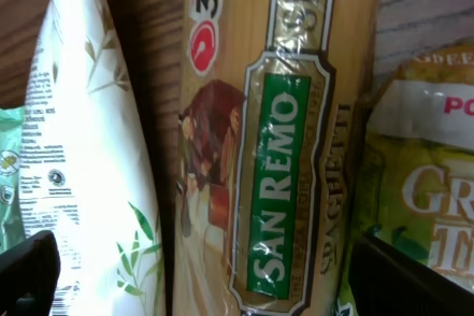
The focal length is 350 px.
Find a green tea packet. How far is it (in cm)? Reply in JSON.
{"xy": [463, 178], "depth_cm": 9.7}
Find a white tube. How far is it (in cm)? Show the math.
Location: (92, 147)
Endpoints: (21, 141), (139, 120)
Apparent size = √((139 − 21)² + (141 − 120)²) = 120 px
True size ≈ 5.4 cm
Depth = focal length × true size ÷ apparent size = 350 × 5.4 ÷ 120 = 15.8 cm
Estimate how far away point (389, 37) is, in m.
0.13
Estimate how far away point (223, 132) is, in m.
0.11
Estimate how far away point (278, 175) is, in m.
0.10
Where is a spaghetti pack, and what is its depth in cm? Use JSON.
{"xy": [281, 125], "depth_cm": 10.0}
